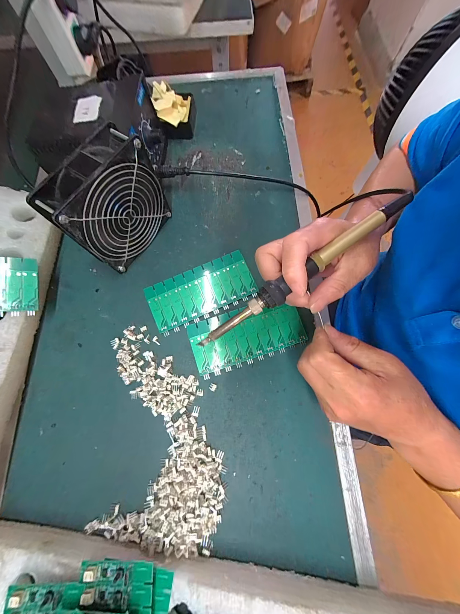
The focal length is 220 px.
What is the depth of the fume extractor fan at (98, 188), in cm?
26.0
